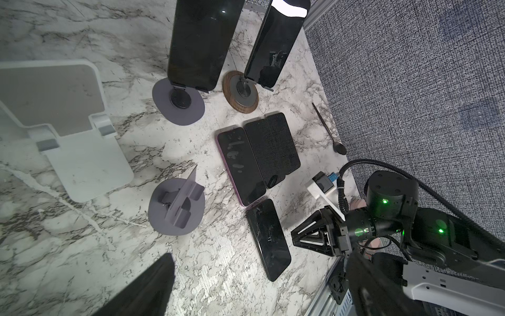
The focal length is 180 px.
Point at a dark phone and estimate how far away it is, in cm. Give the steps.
Position in the image: (206, 21)
Edge pixels: (172, 36), (229, 46)
Apparent size = √((229 − 172)² + (46 − 36)²) = 58 px
Physical size ≈ 7.1 cm
Depth = focal length × physical size / apparent size = 180 × 7.1 / 58 = 22.0 cm
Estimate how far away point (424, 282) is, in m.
0.38
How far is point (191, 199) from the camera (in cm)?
29.5
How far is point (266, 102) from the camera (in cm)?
45.5
